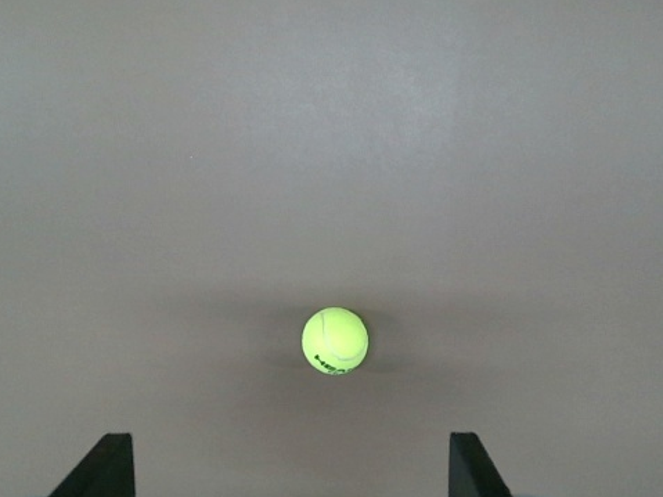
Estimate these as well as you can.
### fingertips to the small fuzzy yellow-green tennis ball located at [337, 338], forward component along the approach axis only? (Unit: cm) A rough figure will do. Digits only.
34

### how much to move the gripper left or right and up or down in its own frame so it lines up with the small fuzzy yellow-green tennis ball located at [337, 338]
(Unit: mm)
19 to the right; 59 down

